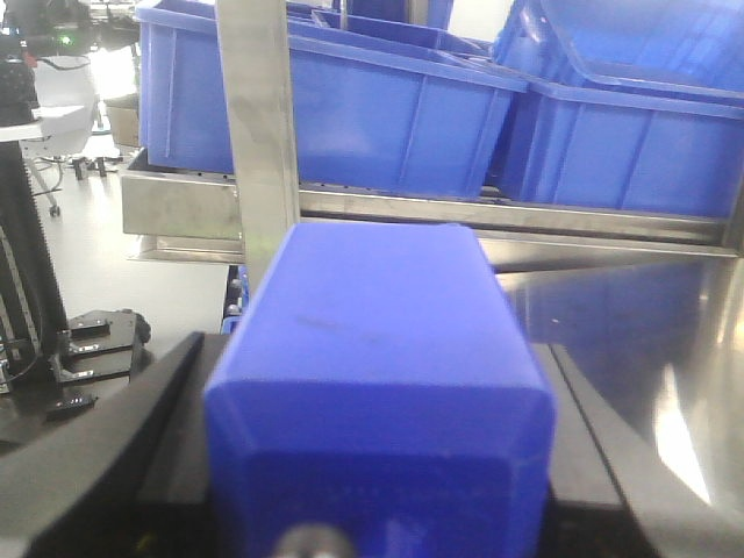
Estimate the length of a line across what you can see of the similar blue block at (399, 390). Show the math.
Actual size ≈ 4.0 cm
Endpoints: (206, 390), (550, 390)
Size in pixels = 550 - 206 = 344 px
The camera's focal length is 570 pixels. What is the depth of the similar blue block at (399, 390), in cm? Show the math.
Distance = focal length * actual size / size in pixels = 570 * 4.0 / 344 = 6.6 cm
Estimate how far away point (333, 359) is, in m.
0.072
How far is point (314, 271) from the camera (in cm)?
9.9
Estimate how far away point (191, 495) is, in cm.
7.4
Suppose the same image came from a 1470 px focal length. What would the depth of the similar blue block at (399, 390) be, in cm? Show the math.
Distance = focal length * actual size / size in pixels = 1470 * 4.0 / 344 = 17.1 cm
